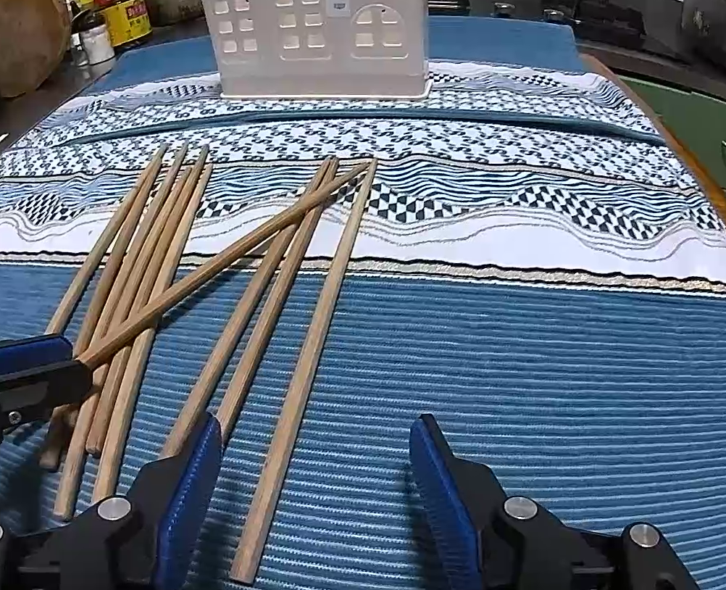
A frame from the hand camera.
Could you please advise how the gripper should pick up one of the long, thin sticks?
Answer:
Grip it gently near its middle.
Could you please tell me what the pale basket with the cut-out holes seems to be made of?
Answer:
It seems to be made of plastic.
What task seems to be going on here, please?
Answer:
Picking up or sorting chopsticks.
In this photo, does pixel 516,277 lie less than 8.6 cm from the point the shot was taken from?
Answer:
no
So which is further, the spot at 320,22 or the tablecloth at 530,399?
Answer:
the spot at 320,22
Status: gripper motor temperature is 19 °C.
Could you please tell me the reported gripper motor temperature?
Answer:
The gripper motor temperature is reported as 19 °C.
How far off is pixel 459,40 from whoever took this picture? Report lengths in cm. No need to be exact.
Answer:
48 cm
